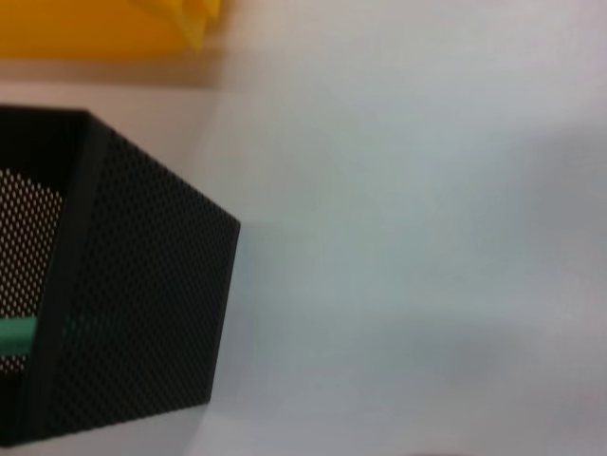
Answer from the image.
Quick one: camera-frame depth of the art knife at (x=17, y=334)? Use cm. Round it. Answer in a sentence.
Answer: The camera sees the art knife at (x=17, y=334) at a depth of 18 cm.
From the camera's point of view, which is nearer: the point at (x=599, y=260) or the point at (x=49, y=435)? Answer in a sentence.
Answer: Weighing the point at (x=599, y=260) against the point at (x=49, y=435) for camera distance, the nearer is the point at (x=49, y=435).
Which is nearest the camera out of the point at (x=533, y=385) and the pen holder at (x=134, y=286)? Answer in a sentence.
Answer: Of the point at (x=533, y=385) and the pen holder at (x=134, y=286), the camera is closer to the pen holder at (x=134, y=286).
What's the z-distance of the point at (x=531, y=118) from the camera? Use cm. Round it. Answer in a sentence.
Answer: Measured from the camera, the point at (x=531, y=118) is 22 cm away.
